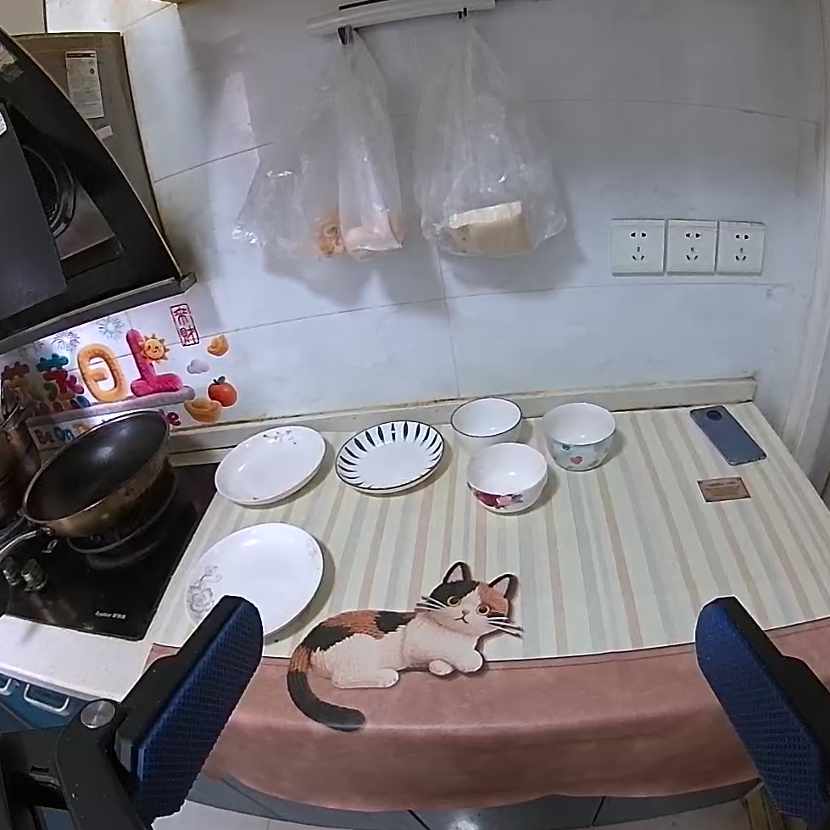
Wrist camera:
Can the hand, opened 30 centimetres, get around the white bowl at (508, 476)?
Yes
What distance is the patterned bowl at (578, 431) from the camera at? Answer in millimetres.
Approximately 853 millimetres
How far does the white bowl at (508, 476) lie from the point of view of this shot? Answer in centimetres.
Approximately 78.1 centimetres
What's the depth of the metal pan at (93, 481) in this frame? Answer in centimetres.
Approximately 78.2 centimetres
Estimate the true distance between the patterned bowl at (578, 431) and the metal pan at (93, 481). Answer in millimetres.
Approximately 890 millimetres
